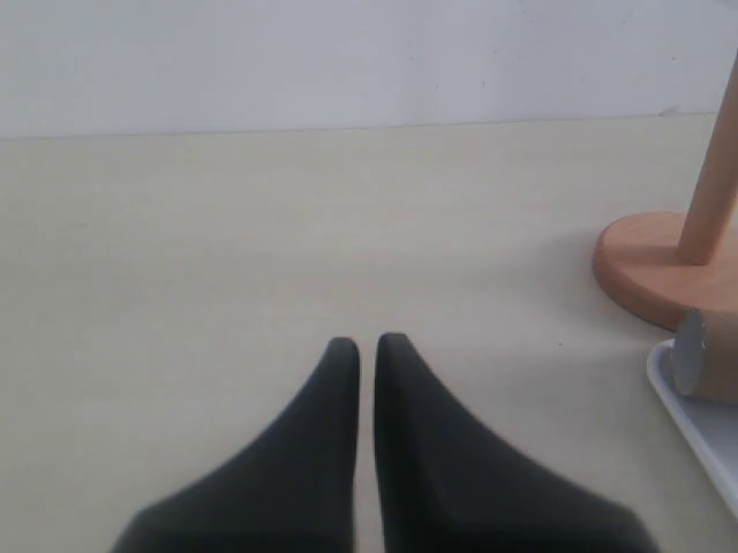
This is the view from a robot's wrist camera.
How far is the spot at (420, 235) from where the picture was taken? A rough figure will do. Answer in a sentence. In this image, the depth of the spot at (420, 235) is roughly 46 cm.
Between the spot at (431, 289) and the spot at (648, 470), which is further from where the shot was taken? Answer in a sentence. Of the spot at (648, 470) and the spot at (431, 289), the camera is farther from the spot at (431, 289).
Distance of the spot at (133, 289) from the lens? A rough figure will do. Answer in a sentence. Relative to the camera, the spot at (133, 289) sits at a depth of 42 cm.
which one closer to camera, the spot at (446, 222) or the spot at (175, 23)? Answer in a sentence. Between the spot at (446, 222) and the spot at (175, 23), the one more in the foreground is the spot at (446, 222).
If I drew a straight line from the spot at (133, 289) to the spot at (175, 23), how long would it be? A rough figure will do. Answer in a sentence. The Euclidean distance from the spot at (133, 289) to the spot at (175, 23) measures 30 cm.
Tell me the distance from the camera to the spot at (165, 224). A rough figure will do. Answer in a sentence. Seen from the camera, the spot at (165, 224) lies at a depth of 49 cm.
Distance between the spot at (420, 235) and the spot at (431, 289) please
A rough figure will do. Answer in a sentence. Taking depth into account, the spot at (420, 235) and the spot at (431, 289) are 7 cm apart.
